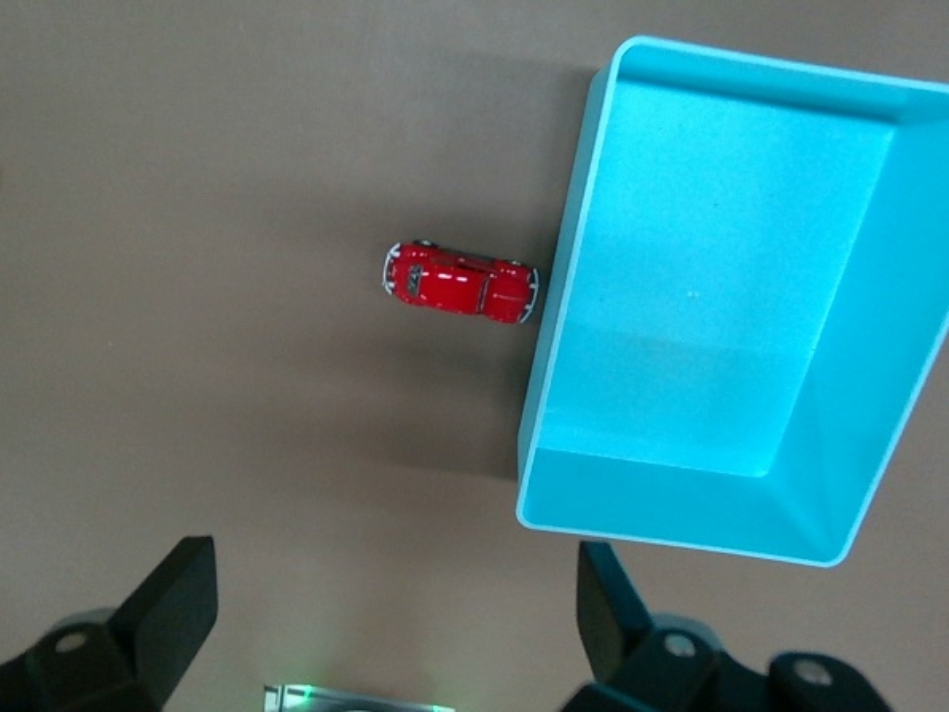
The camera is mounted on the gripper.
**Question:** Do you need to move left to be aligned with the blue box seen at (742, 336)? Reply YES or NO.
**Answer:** NO

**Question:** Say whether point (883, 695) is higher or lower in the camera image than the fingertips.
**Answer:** lower

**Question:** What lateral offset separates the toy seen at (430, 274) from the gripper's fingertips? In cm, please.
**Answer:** right: 0.4

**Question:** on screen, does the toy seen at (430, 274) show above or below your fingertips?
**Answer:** above

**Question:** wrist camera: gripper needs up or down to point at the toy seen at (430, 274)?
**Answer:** up

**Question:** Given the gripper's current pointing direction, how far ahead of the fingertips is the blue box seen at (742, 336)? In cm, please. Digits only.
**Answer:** 32.5

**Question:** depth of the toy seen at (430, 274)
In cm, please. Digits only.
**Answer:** 44.1

